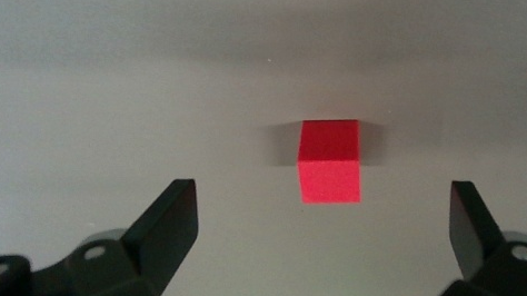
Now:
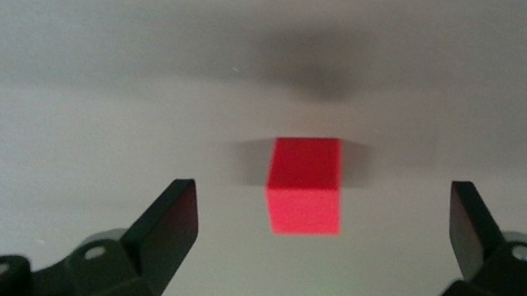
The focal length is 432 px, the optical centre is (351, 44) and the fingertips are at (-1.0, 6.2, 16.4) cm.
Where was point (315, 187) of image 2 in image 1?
[339, 160]
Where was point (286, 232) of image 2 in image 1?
[314, 201]
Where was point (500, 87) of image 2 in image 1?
[497, 70]
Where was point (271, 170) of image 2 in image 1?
[300, 148]
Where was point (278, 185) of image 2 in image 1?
[306, 159]
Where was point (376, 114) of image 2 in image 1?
[389, 96]
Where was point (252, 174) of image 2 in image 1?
[283, 153]
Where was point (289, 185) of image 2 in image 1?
[316, 159]
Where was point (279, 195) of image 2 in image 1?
[308, 168]
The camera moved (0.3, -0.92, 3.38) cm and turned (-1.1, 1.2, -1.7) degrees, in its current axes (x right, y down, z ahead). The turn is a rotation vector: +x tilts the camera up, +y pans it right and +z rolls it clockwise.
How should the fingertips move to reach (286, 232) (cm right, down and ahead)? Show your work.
Same point in image 1: (314, 201)
Lens distortion: small
Corrected for the turn = (314, 201) rotated by (1.1, -1.2, 1.7) degrees = (301, 191)
Shift in y = 191 - 232 = -41 px
Pixels from centre = 191 - 44 = 147 px
Depth = (focal length * move down - pixels from centre * move ahead) / shift = (432 * (-0.92) - 147 * 3.38) / (-41) = (-397.44 - 496.86) / (-41) = -894.3 / (-41) = 21.8 cm
Right of the camera = (x - centre x) * depth / focal length = (286 - 351) * 21.8 / 432 = -3.3 cm
Down from the camera = (y - centre y) * depth / focal length = (232 - 44) * 21.8 / 432 = 9.5 cm
From the fingertips = (right, down, depth) - fingertips = (-3.3, 9.5, 21.8) - (-1.0, 6.2, 16.4) = (-2.3, 3.3, 5.4) cm
Would closing now pinch that exact spot? no
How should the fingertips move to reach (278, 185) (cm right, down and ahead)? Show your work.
Same point in image 1: (306, 159)
Lens distortion: small
Corrected for the turn = (306, 159) rotated by (1.1, -1.2, 1.7) degrees = (294, 149)
Shift in y = 149 - 185 = -36 px
Pixels from centre = 149 - 44 = 105 px
Depth = (focal length * move down - pixels from centre * move ahead) / shift = (432 * (-0.92) - 105 * 3.38) / (-36) = (-397.44 - 354.9) / (-36) = -752.34 / (-36) = 20.9 cm
Right of the camera = (x - centre x) * depth / focal length = (278 - 351) * 20.9 / 432 = -3.5 cm
Down from the camera = (y - centre y) * depth / focal length = (185 - 44) * 20.9 / 432 = 6.8 cm
From the fingertips = (right, down, depth) - fingertips = (-3.5, 6.8, 20.9) - (-1.0, 6.2, 16.4) = (-2.5, 0.6, 4.5) cm
Would closing now pinch that exact spot? no
